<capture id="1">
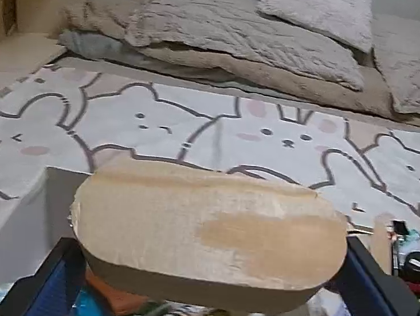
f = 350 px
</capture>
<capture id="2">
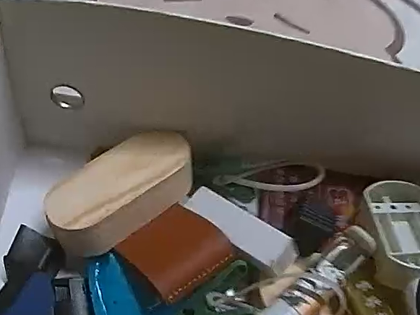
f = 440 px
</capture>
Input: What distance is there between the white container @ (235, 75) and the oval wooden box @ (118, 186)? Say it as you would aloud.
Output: Three inches
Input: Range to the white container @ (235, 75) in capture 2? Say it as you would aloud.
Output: Eight inches
